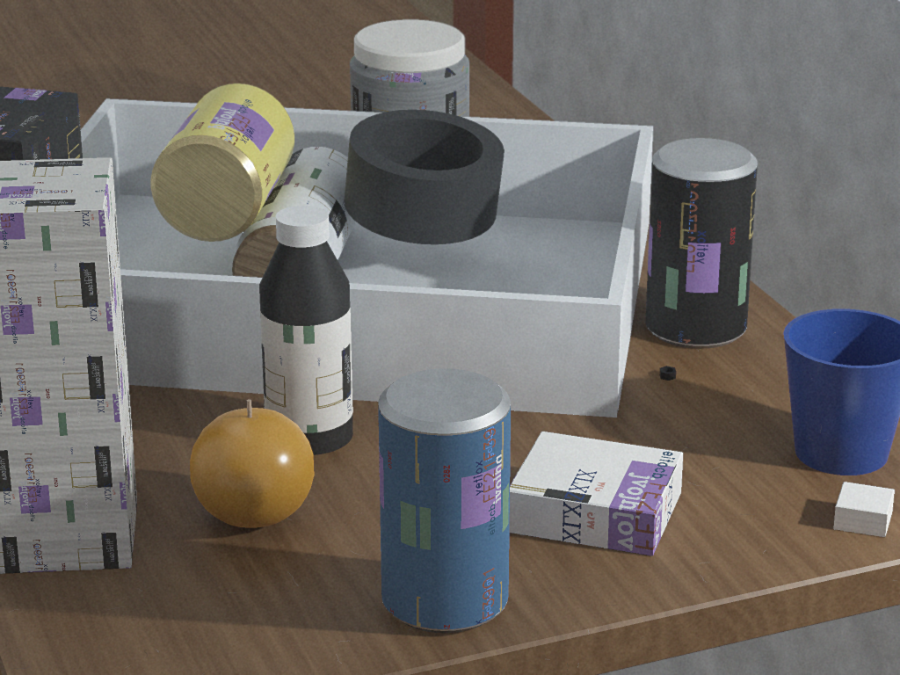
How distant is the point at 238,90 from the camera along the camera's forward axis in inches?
59.07

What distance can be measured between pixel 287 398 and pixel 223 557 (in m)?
0.124

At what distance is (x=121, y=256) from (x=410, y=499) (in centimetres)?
51.6

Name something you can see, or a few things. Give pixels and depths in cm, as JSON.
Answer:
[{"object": "can", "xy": [700, 242], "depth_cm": 138.6}]

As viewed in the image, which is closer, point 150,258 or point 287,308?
point 287,308

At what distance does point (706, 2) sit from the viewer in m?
2.024

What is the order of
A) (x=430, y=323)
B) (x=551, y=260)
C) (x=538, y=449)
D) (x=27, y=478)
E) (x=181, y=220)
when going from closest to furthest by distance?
(x=27, y=478) < (x=538, y=449) < (x=430, y=323) < (x=181, y=220) < (x=551, y=260)

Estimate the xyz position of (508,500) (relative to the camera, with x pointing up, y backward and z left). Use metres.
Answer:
(-0.082, -1.122, -0.030)

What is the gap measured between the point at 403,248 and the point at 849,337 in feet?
1.232

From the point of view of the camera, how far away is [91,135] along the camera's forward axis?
156.8 cm

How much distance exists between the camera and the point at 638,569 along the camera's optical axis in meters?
1.186

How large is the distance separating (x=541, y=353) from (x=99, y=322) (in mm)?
311

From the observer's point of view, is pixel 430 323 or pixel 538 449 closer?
pixel 538 449

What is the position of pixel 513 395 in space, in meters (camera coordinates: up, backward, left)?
(-0.035, -1.344, -0.039)

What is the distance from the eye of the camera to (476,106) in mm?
1825

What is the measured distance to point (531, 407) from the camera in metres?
1.345

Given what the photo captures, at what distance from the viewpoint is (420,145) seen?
1.533 metres

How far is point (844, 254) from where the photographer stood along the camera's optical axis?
186.3 cm
